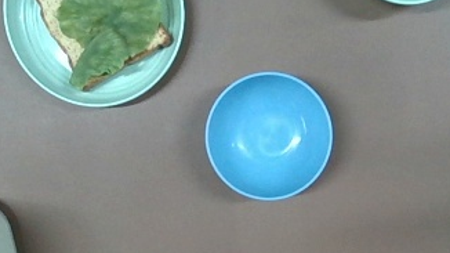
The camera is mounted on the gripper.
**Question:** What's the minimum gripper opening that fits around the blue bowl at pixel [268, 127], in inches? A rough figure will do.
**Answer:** 5 inches

